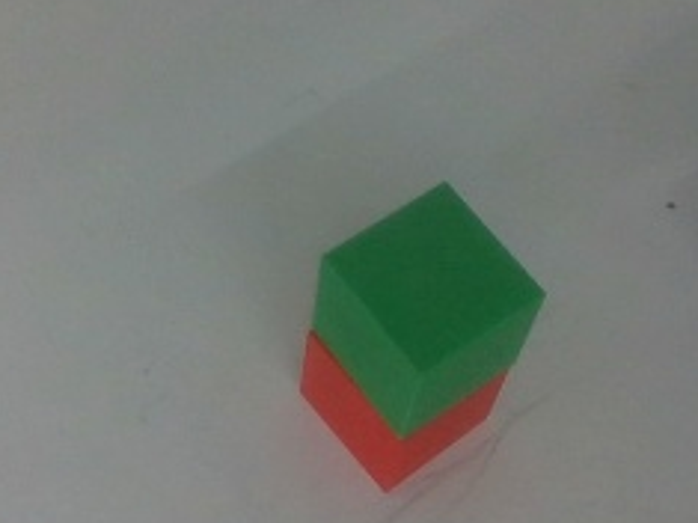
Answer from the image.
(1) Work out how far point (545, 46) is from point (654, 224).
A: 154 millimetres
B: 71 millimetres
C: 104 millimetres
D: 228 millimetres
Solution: C: 104 millimetres
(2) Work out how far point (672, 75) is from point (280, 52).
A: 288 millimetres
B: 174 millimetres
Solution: B: 174 millimetres
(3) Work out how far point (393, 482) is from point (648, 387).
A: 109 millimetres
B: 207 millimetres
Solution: A: 109 millimetres
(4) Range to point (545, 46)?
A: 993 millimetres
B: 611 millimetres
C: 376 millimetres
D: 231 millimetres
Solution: B: 611 millimetres
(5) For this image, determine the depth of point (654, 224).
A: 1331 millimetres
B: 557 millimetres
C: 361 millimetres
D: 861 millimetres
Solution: B: 557 millimetres
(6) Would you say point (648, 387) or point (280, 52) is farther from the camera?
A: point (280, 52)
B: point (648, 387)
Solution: A: point (280, 52)
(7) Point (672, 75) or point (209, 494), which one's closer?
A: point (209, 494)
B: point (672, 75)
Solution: A: point (209, 494)
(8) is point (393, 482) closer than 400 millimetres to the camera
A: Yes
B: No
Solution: B: No
